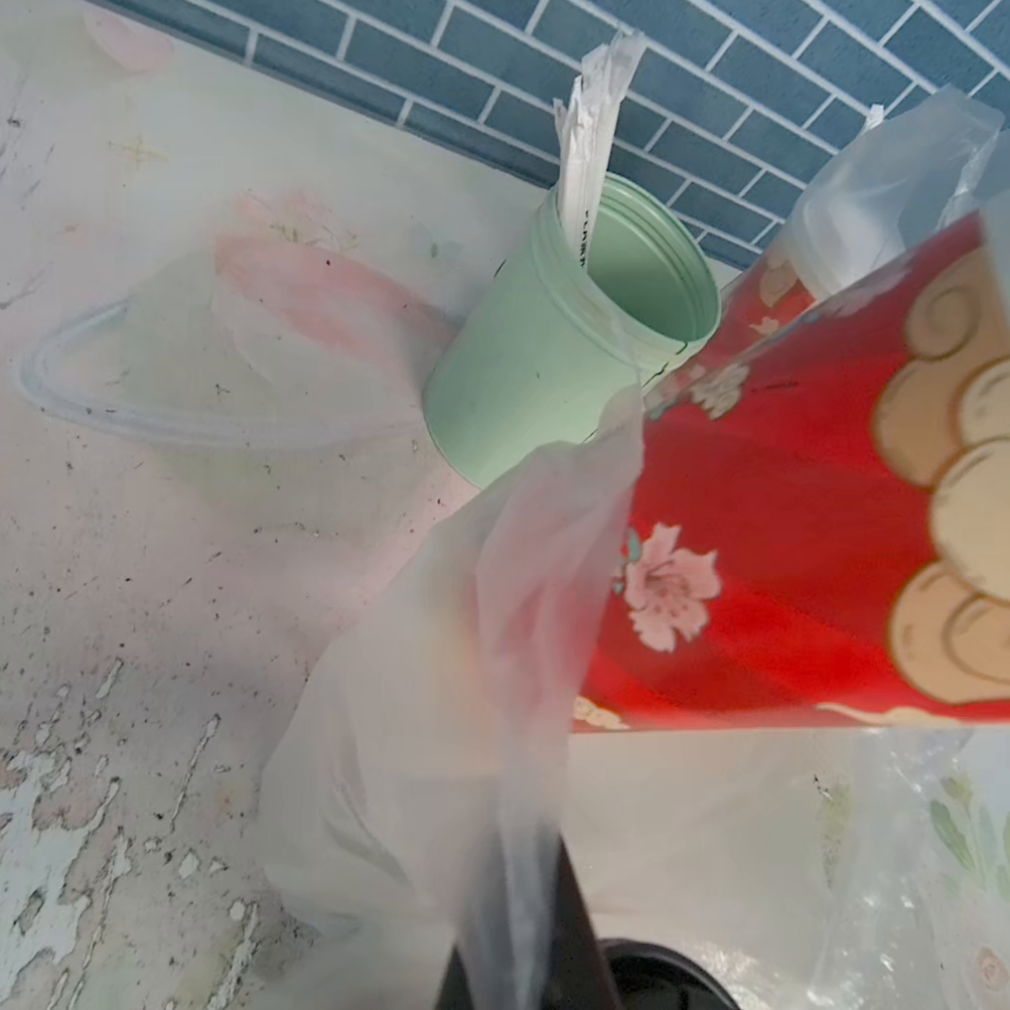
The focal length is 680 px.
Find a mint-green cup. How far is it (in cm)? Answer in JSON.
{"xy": [567, 336], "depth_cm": 32.4}
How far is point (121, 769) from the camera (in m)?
0.271
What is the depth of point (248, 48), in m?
0.503
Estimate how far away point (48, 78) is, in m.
0.394
